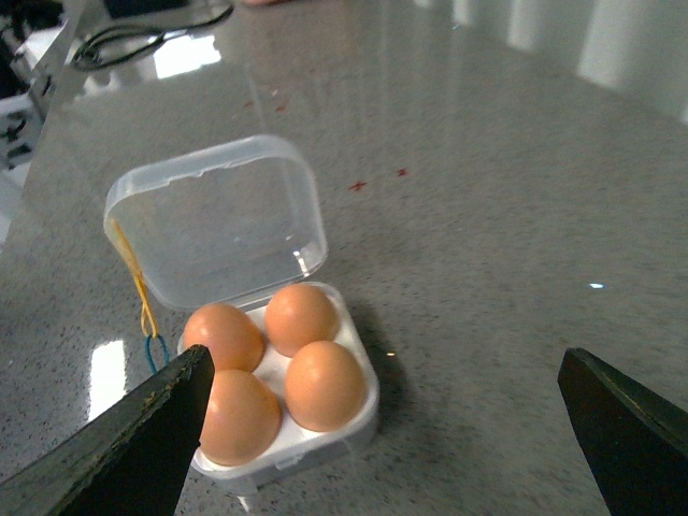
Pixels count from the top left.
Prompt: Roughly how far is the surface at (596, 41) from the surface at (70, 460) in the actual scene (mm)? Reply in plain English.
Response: Between the surface at (596, 41) and the surface at (70, 460), the distance is 623 millimetres.

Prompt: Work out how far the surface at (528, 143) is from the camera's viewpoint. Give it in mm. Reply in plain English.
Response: The image puts the surface at (528, 143) at a depth of 427 millimetres.

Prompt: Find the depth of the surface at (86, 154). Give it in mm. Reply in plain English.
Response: The camera sees the surface at (86, 154) at a depth of 530 millimetres.

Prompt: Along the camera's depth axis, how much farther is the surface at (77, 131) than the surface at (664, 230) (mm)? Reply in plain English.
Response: Relative to the camera, the surface at (77, 131) is deeper than the surface at (664, 230) by 273 millimetres.

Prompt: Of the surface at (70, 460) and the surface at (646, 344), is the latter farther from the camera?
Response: Yes.

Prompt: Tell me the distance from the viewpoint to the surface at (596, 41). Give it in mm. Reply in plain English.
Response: The surface at (596, 41) appears at a camera distance of 499 millimetres.

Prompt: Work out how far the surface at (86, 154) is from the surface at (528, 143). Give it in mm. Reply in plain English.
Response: The estimated distance from the surface at (528, 143) to the surface at (86, 154) is 518 millimetres.

